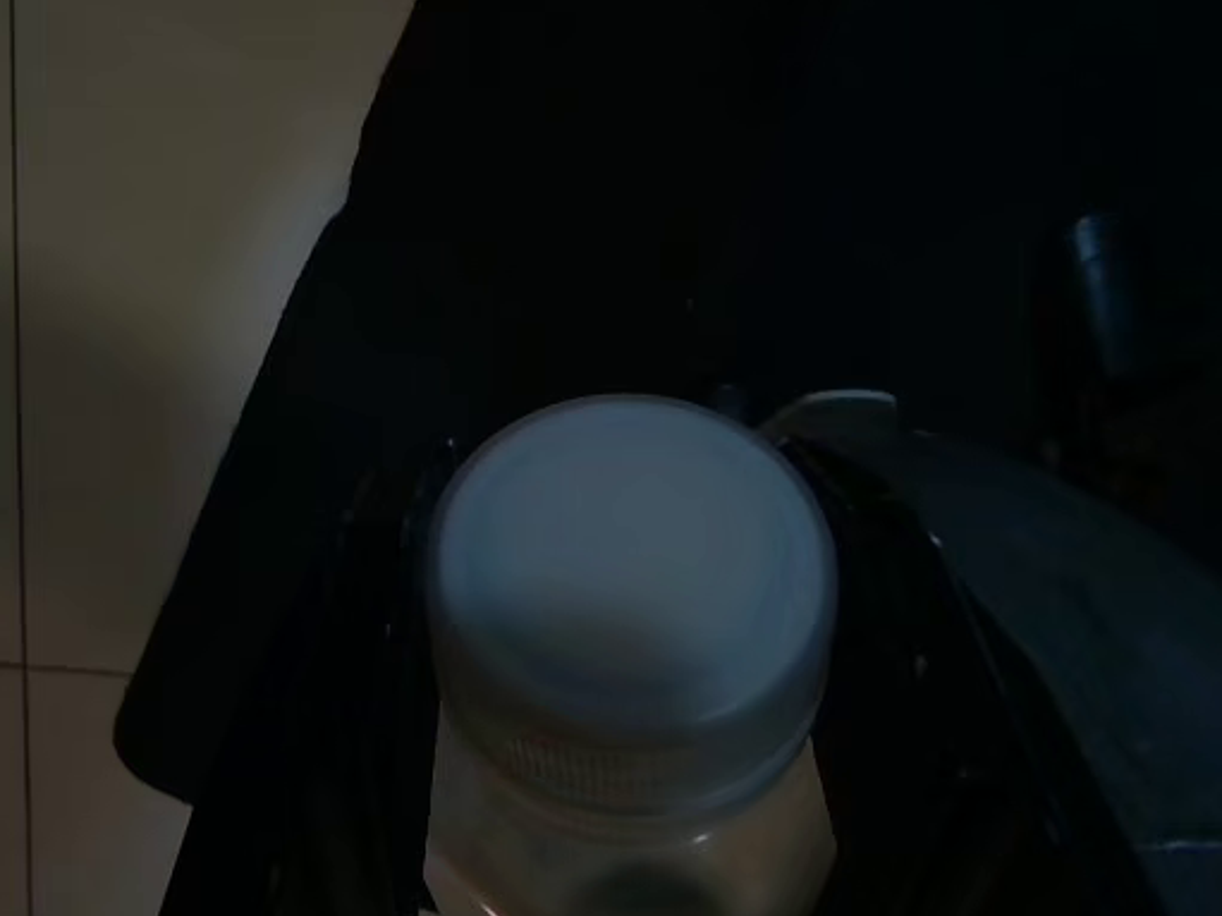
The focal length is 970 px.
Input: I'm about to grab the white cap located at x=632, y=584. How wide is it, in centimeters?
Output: Roughly 3 centimeters.
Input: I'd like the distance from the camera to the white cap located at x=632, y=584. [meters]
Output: 0.08 meters from the camera.
